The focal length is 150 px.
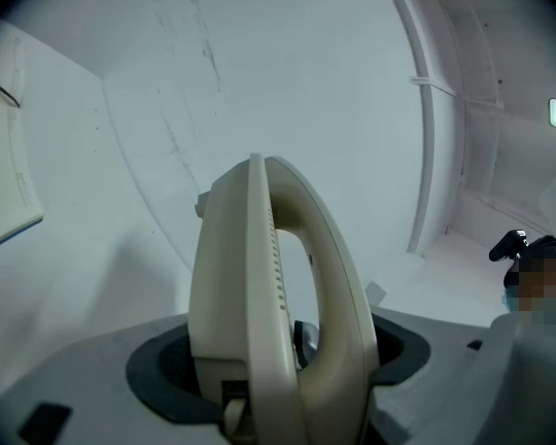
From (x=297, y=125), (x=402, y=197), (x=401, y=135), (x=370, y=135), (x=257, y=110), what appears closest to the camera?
(x=257, y=110)

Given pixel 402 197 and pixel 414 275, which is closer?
pixel 402 197

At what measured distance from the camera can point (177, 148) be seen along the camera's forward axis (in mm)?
333

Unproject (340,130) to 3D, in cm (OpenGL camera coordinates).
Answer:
(21.3, 32.1, -47.8)

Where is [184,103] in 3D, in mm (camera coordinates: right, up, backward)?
(-226, 294, -299)

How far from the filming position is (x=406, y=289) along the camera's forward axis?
95.3 centimetres

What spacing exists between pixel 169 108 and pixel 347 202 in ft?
2.17

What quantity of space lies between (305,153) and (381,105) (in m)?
0.45

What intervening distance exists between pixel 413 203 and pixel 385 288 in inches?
25.22

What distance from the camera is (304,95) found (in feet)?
1.29

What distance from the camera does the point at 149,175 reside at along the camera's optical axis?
32.4 cm

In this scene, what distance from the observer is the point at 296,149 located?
450 mm

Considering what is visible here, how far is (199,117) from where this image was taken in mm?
326

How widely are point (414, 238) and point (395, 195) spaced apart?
1.939 feet

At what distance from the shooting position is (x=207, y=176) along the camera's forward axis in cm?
38.5

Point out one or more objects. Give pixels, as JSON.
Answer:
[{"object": "telephone", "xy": [281, 309]}]

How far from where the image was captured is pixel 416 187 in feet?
2.65

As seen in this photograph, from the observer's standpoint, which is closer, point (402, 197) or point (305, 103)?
point (305, 103)
